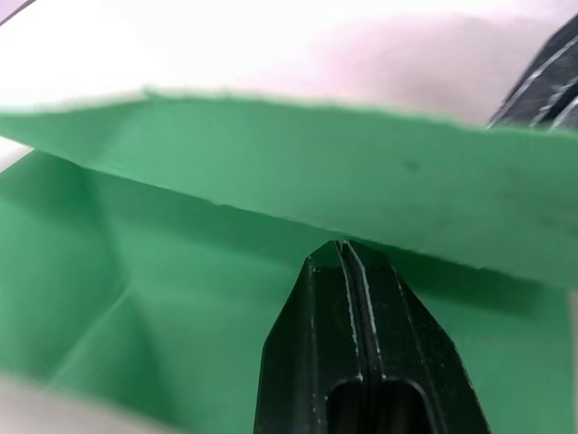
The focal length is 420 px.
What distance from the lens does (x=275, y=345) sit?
0.065m

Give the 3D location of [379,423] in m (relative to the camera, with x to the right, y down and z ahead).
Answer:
(0.013, 0.030, 0.059)

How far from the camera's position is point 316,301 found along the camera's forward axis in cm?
6.6

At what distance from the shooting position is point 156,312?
0.102 m

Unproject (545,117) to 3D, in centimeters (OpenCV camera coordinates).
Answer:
(4.8, -1.8, 7.6)

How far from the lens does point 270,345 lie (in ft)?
0.217

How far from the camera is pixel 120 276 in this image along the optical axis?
0.104 m

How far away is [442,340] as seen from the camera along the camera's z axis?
0.210ft

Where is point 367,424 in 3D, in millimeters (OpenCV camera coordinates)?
(11, 30, 59)

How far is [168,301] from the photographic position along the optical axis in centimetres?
10.3

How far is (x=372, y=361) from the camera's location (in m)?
0.059

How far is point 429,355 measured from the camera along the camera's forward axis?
0.199 feet
